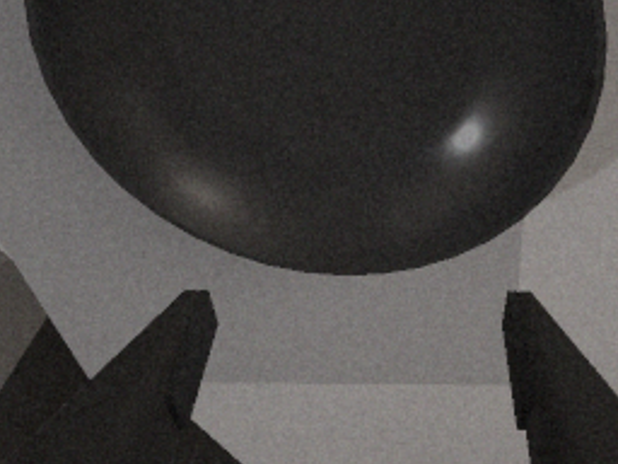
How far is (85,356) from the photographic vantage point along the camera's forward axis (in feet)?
1.376

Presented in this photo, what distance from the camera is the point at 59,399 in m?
1.985

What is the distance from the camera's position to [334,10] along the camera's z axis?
222 mm

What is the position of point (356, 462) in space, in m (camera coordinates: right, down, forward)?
(0.038, 0.164, 0.469)

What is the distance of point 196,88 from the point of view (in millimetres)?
252

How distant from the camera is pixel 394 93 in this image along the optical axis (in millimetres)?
242

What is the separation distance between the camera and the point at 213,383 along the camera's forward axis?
42.1 cm

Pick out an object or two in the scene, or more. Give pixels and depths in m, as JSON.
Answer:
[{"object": "bowl", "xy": [315, 13], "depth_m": 0.224}]

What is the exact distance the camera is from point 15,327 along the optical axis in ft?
4.724

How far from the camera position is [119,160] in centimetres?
24.8
